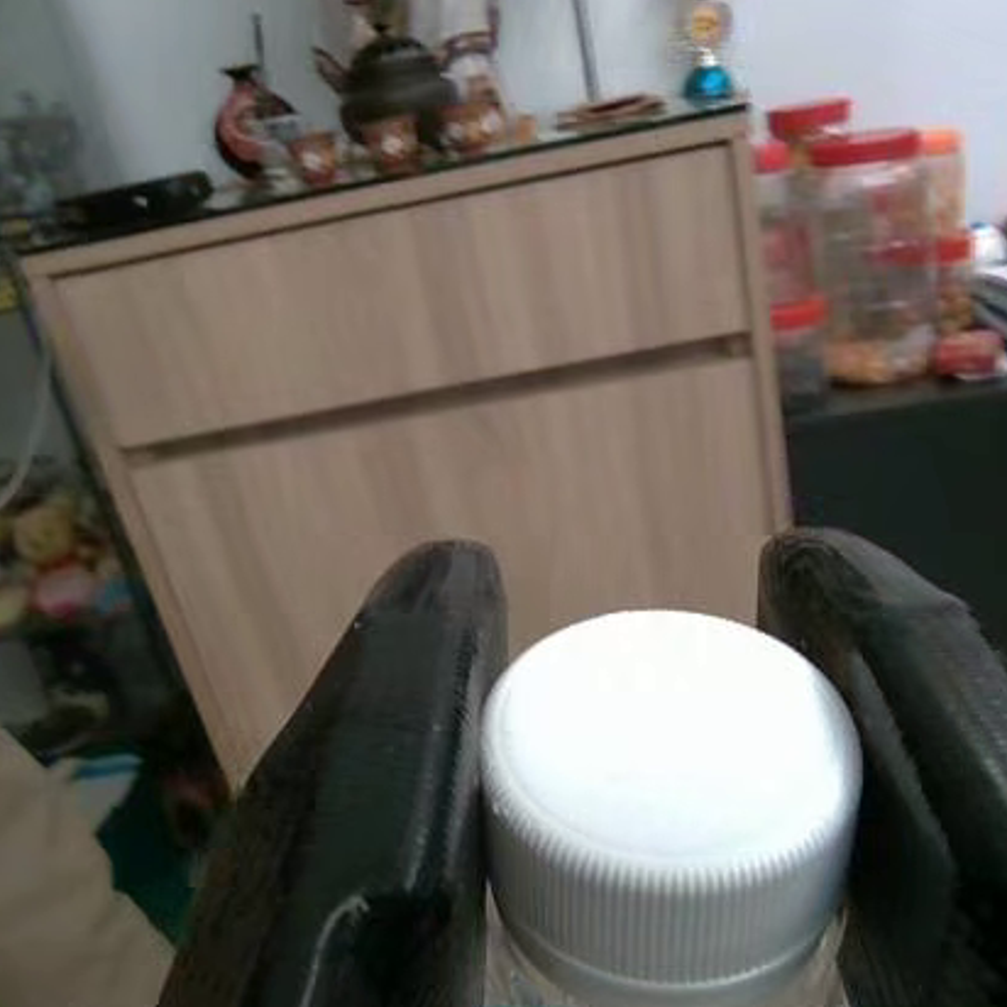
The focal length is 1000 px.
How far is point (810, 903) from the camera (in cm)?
6.7
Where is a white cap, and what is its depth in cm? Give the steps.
Pixel: (673, 758)
Edges: (487, 813), (854, 813)
Apparent size = 854 - 487 = 367 px
Real size ≈ 2.5 cm
Distance from the camera = focal length · real size / apparent size = 1000 · 2.5 / 367 = 6.8 cm
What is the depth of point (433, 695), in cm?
6.8
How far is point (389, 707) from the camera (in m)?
0.067
